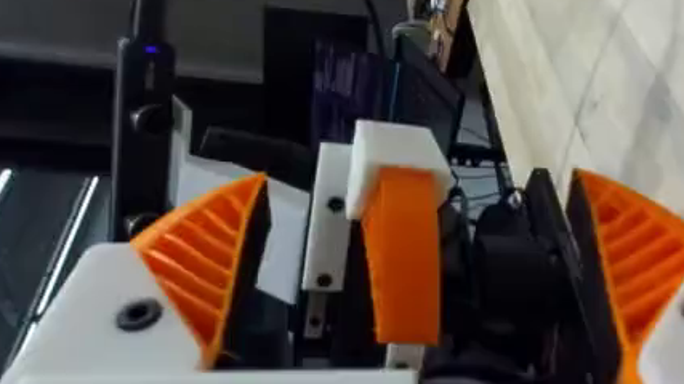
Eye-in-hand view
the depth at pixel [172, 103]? Somewhere near 33.7 centimeters.
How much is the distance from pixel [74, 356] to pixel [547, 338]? About 36.3 centimeters, straight-line.
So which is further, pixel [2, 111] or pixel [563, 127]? That's pixel [2, 111].
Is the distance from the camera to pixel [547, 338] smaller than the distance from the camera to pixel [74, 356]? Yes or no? No.
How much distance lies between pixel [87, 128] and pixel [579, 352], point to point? It's about 326.4 centimeters.
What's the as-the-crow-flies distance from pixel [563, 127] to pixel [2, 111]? I get 344.6 centimeters.
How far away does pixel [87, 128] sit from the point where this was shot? Pixel [87, 128] sits about 324.9 centimeters away.
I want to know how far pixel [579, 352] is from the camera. About 38.0 centimeters.
